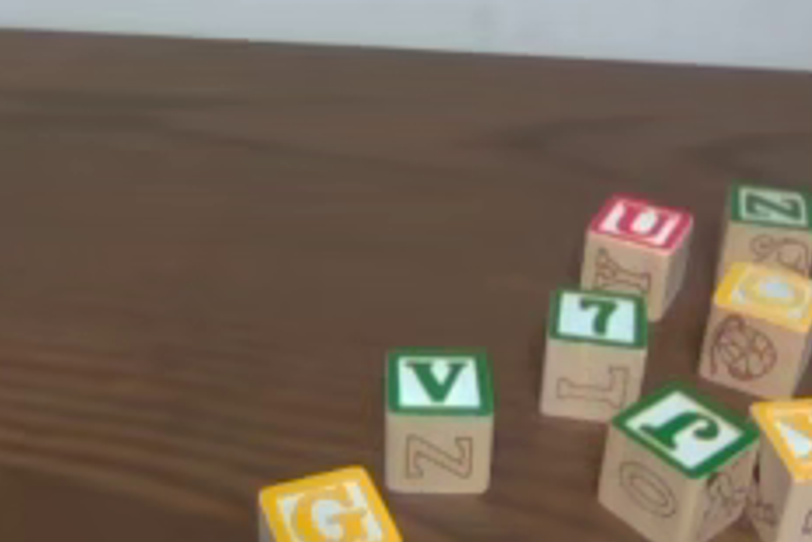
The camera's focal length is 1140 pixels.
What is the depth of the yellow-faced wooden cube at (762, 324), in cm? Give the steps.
Real span ≈ 4.1 cm
Edge pixels: (745, 392), (776, 270)
Span in pixels = √((776 - 745)² + (392 - 270)²) = 126 px
Depth = focal length · real span / span in pixels = 1140 · 4.1 / 126 = 37.1 cm
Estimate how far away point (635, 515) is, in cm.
32.0
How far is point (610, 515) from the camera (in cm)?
32.7
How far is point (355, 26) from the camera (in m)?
0.63
